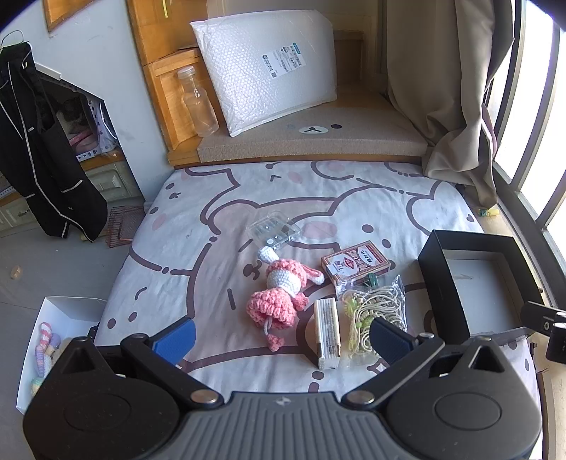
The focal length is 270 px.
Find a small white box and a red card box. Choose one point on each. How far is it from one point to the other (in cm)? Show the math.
Small white box: at (327, 329), depth ≈ 28.5 cm
Red card box: at (356, 264), depth ≈ 37.5 cm
Difference in the image plane ≈ 9.1 cm
Depth difference = 37.5 − 28.5 = 9.0 cm
Total distance = √(difference in the image plane² + depth difference²) = √(9.1² + 9.0²) = 12.8 cm
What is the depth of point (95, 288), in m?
0.599
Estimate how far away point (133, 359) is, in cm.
7.4
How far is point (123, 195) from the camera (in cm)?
73.1
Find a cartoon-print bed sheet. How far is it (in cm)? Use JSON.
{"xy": [170, 226], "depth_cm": 48.4}
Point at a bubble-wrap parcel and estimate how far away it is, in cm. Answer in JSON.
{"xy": [269, 67], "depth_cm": 53.4}
